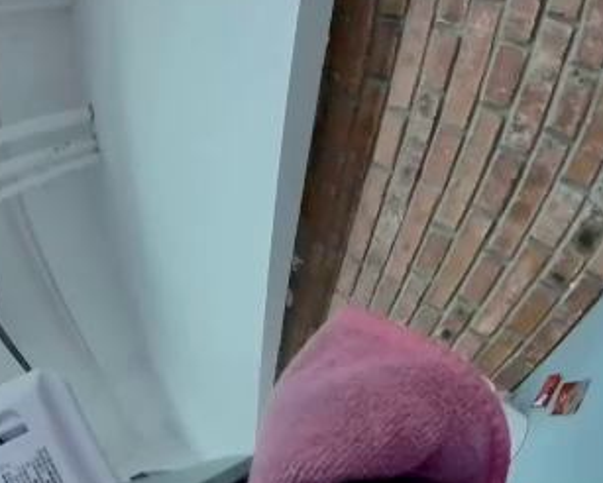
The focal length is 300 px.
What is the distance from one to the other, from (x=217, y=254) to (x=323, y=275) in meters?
0.364

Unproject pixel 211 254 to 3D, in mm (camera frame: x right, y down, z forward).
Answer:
(-308, 37, 992)

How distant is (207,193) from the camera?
0.894m

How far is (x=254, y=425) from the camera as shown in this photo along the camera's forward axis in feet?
4.326

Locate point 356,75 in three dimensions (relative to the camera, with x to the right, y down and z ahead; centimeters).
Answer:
(11.7, -35.9, 62.0)

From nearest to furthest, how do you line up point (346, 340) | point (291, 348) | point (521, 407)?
point (346, 340) → point (521, 407) → point (291, 348)

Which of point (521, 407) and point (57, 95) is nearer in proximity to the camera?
point (521, 407)

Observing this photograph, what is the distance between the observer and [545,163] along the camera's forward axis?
0.431 meters

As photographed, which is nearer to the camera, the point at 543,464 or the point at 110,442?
the point at 543,464

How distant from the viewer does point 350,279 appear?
796 mm

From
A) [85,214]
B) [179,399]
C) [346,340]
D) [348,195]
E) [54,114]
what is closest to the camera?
[346,340]

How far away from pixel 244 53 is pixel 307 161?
295 mm

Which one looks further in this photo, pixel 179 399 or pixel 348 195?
pixel 179 399

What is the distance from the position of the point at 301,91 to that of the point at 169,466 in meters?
4.618

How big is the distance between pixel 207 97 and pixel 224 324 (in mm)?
795

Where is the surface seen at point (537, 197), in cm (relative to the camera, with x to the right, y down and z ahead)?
(40.8, -9.5, 45.3)

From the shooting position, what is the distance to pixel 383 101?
600 mm

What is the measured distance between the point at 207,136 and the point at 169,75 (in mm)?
264

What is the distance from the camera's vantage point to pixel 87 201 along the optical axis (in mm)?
1885

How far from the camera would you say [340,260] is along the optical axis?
80.0 centimetres

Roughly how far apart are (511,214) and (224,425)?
76.83 inches

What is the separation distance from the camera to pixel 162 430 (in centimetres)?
356.2

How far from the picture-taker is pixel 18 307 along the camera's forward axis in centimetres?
170.1
